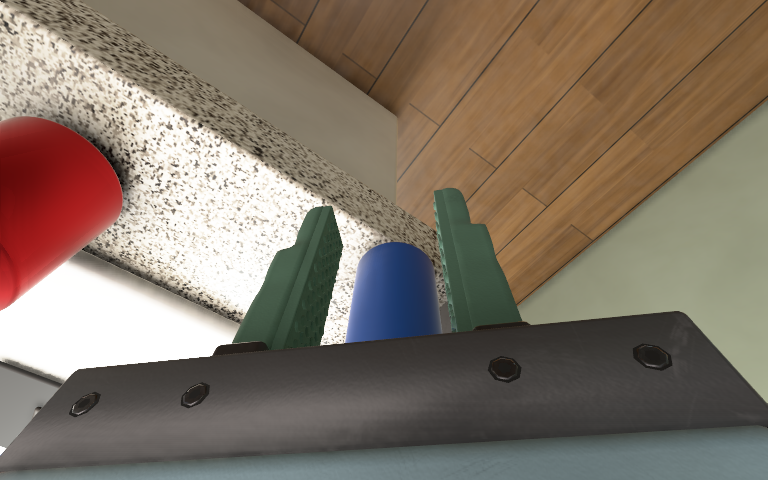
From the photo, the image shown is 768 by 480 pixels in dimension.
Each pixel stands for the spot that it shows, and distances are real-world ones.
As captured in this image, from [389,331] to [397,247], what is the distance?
9.7 cm

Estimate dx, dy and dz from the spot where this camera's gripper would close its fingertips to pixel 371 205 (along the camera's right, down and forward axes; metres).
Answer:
(-0.013, -0.025, 0.213)

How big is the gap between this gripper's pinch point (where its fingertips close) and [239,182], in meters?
0.203

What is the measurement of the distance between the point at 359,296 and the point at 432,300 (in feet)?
0.182

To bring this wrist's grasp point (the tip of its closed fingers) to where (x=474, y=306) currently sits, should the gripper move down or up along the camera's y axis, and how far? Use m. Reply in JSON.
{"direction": "down", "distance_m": 0.023}

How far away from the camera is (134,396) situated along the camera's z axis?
0.066 metres

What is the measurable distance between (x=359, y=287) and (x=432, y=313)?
62 mm

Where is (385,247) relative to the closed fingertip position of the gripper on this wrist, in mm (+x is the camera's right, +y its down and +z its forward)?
(0, 15, 174)

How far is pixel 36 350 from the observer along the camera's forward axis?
39.7 cm

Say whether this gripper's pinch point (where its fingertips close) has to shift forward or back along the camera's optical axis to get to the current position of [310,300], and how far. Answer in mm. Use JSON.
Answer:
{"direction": "back", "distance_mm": 44}

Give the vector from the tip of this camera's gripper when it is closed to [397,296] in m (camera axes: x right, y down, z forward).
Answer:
(0.009, 0.048, 0.119)

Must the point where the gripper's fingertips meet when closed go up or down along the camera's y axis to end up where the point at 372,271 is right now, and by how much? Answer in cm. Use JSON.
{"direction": "down", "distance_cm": 3.3}

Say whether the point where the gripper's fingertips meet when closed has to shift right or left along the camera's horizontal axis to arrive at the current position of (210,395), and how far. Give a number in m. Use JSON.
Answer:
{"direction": "left", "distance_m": 0.030}

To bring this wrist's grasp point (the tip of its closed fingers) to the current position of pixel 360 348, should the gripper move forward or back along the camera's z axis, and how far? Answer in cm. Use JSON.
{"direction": "back", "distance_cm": 8.7}

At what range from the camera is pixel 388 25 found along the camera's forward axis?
1.052 metres

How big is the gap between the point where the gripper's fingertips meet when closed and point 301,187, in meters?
0.179

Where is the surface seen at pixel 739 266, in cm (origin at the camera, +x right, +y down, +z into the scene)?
(89.2, 6.6, 95.7)

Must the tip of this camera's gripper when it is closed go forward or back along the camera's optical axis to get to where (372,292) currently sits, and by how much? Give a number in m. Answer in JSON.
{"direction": "forward", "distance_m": 0.129}

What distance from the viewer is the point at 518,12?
1025 millimetres

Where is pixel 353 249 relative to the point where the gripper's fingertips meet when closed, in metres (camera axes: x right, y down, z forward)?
(-0.028, 0.017, 0.191)
